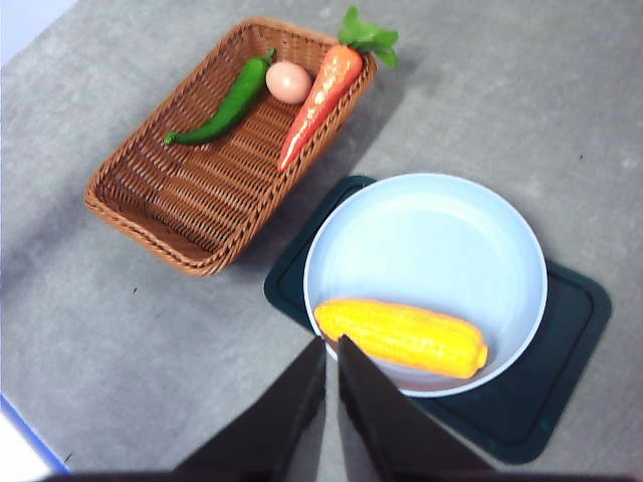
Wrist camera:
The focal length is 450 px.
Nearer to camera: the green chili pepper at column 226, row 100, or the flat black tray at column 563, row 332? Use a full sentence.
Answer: Of the green chili pepper at column 226, row 100 and the flat black tray at column 563, row 332, the lower depth value goes to the flat black tray.
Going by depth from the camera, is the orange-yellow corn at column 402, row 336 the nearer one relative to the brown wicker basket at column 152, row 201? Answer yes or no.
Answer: yes
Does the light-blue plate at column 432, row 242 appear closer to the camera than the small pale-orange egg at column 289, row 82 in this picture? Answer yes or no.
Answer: yes
